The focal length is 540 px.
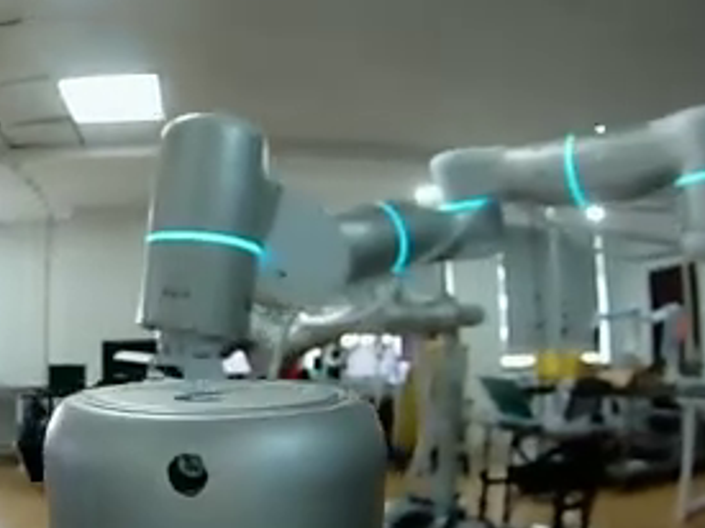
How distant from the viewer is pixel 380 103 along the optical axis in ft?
11.481

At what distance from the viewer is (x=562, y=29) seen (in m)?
2.583

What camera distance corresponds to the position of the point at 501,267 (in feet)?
15.834

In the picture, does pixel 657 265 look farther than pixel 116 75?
Yes

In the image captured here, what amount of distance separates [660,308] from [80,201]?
5.761 m

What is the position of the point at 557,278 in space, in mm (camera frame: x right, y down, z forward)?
(1905, 80, 4779)

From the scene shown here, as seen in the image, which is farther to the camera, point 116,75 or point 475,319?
point 116,75

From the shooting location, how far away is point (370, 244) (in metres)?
0.678

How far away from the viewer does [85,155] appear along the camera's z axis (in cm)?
359.8

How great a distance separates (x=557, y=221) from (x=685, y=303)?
1.781 m

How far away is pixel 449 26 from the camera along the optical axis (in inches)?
103.36

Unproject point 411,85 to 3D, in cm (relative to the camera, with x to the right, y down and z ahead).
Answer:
(40.4, -111.3, 328.4)

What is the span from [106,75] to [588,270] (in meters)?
4.357

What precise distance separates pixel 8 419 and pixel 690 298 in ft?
22.668

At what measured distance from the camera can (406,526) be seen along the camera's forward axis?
7.055ft

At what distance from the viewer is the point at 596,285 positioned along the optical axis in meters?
4.898

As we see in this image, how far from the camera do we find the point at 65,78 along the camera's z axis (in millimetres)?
2690

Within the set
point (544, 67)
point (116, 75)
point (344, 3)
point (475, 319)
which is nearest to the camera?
point (475, 319)

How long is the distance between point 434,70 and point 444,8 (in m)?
0.632

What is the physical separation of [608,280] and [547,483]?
124.27 inches

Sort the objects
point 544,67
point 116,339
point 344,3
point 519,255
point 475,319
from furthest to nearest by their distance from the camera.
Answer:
point 519,255 → point 116,339 → point 544,67 → point 344,3 → point 475,319

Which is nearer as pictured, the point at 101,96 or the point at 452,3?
the point at 452,3

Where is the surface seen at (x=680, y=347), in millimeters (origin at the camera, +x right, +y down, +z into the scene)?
(3341, 676, 4691)
